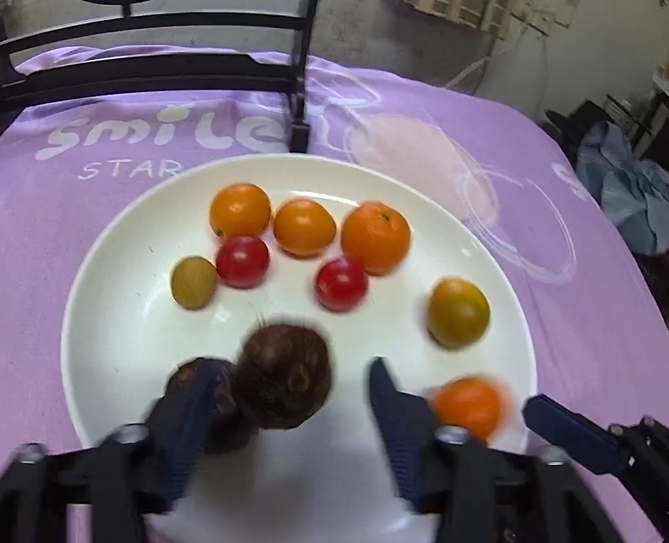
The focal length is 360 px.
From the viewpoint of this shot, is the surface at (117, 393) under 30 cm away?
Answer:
Yep
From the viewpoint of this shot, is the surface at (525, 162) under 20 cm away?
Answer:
Nope
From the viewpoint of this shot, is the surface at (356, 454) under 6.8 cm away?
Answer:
Nope
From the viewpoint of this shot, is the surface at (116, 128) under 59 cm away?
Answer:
Yep
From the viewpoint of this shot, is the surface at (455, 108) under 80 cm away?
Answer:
Yep
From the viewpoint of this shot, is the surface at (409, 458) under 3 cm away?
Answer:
Nope
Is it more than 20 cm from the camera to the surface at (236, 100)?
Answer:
Yep
